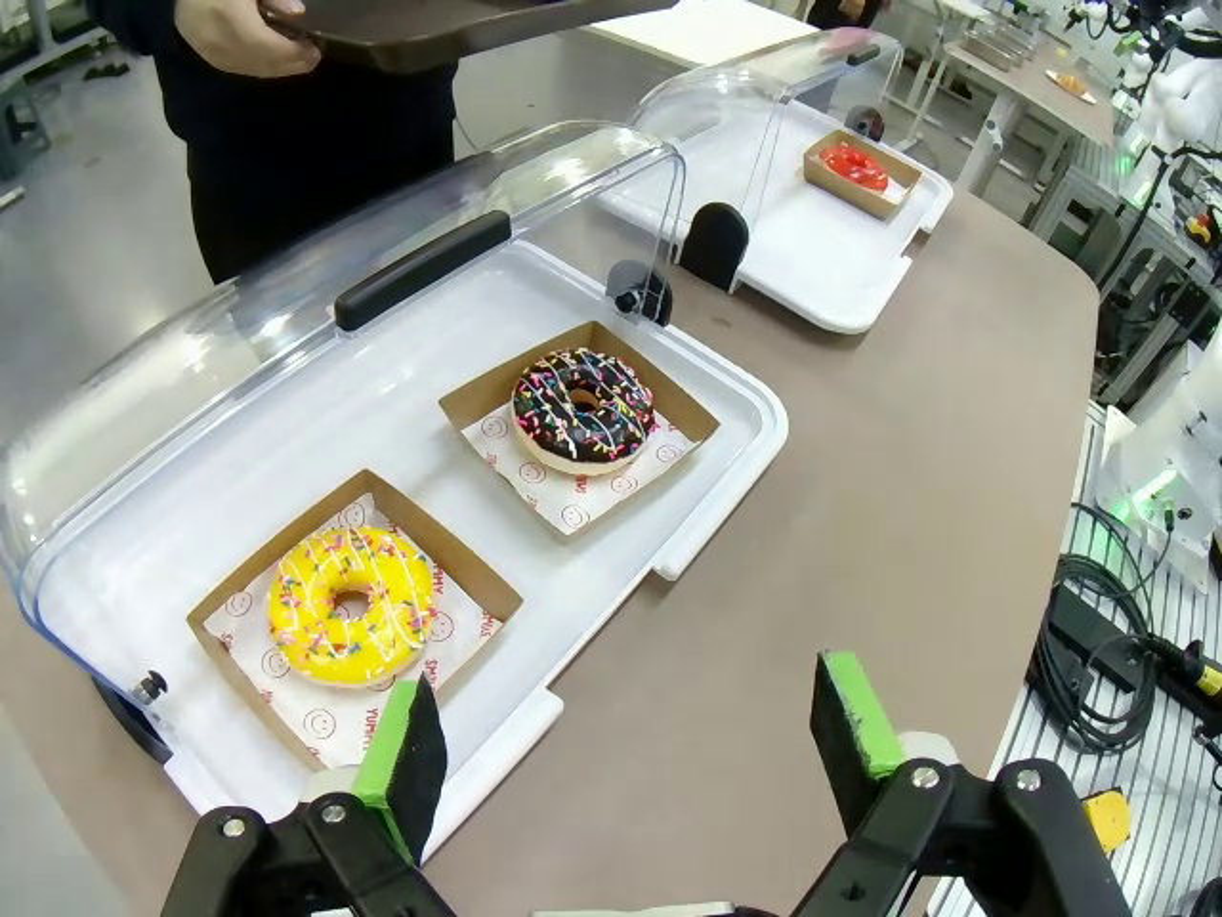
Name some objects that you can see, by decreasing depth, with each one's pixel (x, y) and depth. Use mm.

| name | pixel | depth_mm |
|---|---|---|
| red donut | [848, 161] | 749 |
| cardboard tray | [814, 172] | 742 |
| white tray with clear lid | [741, 128] | 527 |
| white tray with clear lid | [724, 367] | 508 |
| cardboard tray | [468, 404] | 449 |
| chocolate donut | [579, 409] | 443 |
| cardboard tray | [485, 587] | 378 |
| yellow donut | [317, 640] | 330 |

